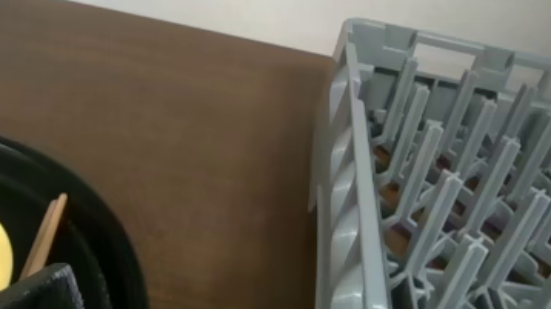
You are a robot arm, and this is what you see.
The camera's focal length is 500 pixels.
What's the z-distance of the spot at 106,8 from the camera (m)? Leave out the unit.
0.61
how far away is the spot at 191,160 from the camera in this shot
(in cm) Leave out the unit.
40
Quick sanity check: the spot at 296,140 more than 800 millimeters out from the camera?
No.
